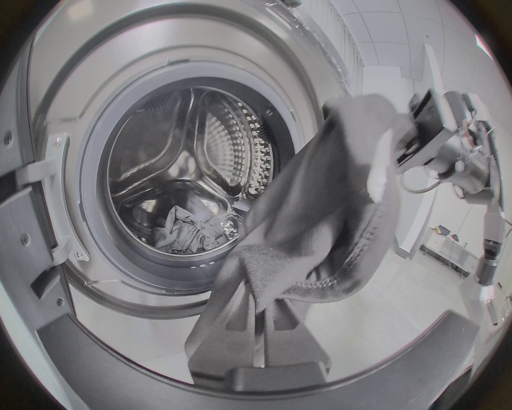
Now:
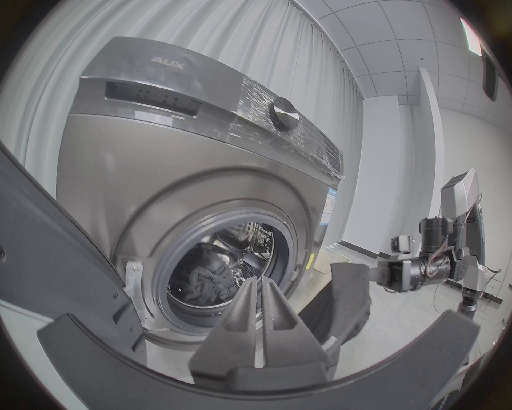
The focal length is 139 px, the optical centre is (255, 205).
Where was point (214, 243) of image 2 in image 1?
[199, 182]
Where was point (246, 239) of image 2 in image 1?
[238, 183]
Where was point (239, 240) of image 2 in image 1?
[230, 186]
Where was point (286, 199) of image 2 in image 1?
[291, 84]
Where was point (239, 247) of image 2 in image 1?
[229, 193]
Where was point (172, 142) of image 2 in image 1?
out of view
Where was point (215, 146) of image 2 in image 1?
out of view
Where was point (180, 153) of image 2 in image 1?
out of view
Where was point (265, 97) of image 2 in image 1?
out of view
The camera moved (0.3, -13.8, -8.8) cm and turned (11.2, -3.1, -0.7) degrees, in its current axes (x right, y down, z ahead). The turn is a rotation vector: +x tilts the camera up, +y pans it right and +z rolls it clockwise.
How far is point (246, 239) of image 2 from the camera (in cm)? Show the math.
In image 1: (238, 183)
Lens distortion: small
Without the rotation = (238, 183) rotated by (-11.2, 3.1, 0.7) degrees = (246, 210)
Disparity in y = 210 - 239 = -29 px
Pixels from centre = 210 - 205 = 5 px
Depth = (focal length × move down - pixels from centre × move ahead) / disparity = (139 × (-13.8) - 5 × (-8.8)) / (-29) = (-1918.2 - (-44)) / (-29) = -1874.2 / (-29) = 64.6 cm
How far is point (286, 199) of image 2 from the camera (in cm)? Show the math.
In image 1: (291, 84)
Lens distortion: too large to triangulate
Estimated depth ≈ 28.6 cm
